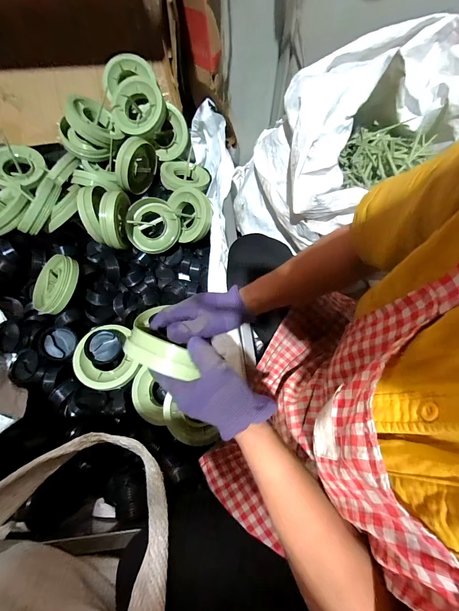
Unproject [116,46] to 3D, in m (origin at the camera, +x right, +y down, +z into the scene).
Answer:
(-0.409, -0.934, 0.948)

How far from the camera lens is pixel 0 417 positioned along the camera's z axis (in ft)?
1.370

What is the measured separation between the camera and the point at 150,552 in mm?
311

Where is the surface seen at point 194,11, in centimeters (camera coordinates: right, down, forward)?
(-6.8, -56.8, 50.7)

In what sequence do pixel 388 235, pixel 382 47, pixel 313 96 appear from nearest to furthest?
pixel 388 235
pixel 313 96
pixel 382 47

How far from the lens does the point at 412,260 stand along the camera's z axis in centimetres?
21.9

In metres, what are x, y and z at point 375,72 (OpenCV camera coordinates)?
(0.264, -0.422, 0.474)

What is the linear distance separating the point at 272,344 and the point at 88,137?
25.38 inches

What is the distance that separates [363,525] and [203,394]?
16.9 cm

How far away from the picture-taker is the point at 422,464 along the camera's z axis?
0.532ft

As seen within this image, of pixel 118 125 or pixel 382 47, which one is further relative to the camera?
pixel 118 125

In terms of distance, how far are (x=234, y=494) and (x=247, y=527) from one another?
0.132 feet

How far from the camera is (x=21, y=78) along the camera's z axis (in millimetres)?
668

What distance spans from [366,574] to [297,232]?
1.650 feet

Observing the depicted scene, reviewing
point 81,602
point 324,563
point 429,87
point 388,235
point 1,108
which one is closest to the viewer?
point 324,563

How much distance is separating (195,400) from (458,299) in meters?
0.243

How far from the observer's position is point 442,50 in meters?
0.552

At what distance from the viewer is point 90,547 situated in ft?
1.279

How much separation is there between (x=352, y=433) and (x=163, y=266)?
0.634 meters

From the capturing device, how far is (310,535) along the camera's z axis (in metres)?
0.227

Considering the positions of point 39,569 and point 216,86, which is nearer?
point 39,569

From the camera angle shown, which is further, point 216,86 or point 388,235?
point 216,86

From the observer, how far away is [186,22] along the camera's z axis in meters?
0.531
